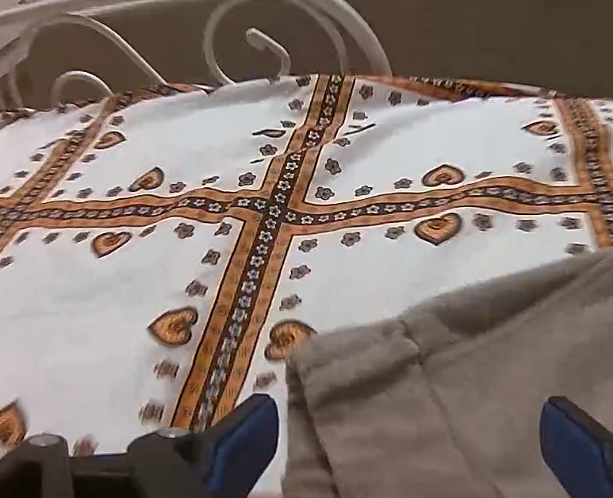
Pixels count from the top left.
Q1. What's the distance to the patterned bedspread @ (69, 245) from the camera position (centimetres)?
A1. 35.0 centimetres.

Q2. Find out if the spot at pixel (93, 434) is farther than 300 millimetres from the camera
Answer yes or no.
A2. No.

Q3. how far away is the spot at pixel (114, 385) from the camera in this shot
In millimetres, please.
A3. 262 millimetres.

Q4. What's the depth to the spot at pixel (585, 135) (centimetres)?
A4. 37.1 centimetres.

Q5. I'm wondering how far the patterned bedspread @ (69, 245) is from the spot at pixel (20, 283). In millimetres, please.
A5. 40 millimetres.

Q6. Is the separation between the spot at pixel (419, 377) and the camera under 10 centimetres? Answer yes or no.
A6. No.

